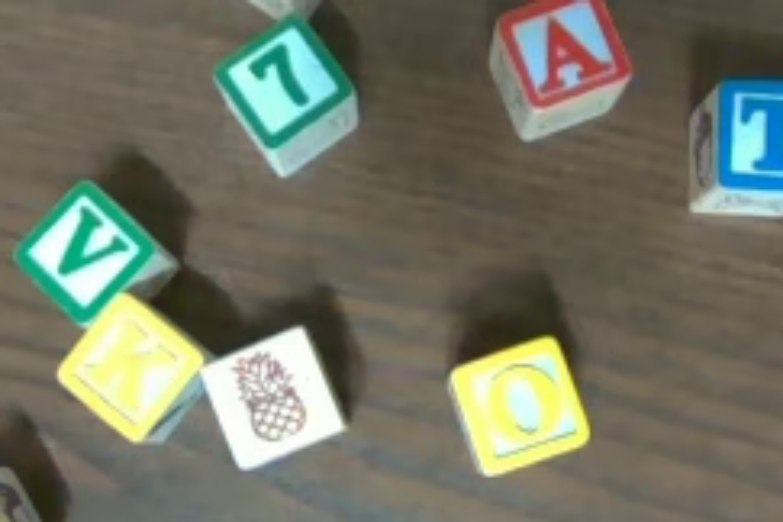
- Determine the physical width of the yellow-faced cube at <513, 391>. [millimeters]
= 31
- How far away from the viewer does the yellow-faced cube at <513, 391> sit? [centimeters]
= 27.5
